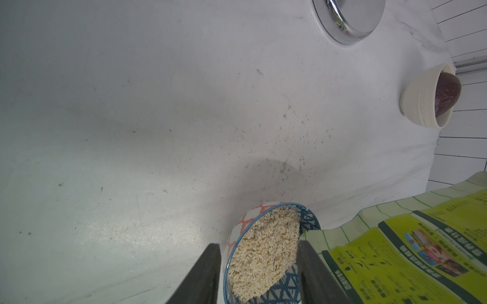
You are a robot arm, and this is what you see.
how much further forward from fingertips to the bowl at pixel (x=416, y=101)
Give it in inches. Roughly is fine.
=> The forward offset of the bowl at pixel (x=416, y=101) from the gripper's fingertips along the gripper's pointing direction is 10 in.
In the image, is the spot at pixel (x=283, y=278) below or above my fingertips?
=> The spot at pixel (x=283, y=278) appears below the fingertips in the image.
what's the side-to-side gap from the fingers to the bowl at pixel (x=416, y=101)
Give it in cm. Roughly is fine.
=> Seen from the wrist camera, the bowl at pixel (x=416, y=101) is offset from the fingertips by 31 cm right.
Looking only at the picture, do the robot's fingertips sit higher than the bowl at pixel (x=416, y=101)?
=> No.
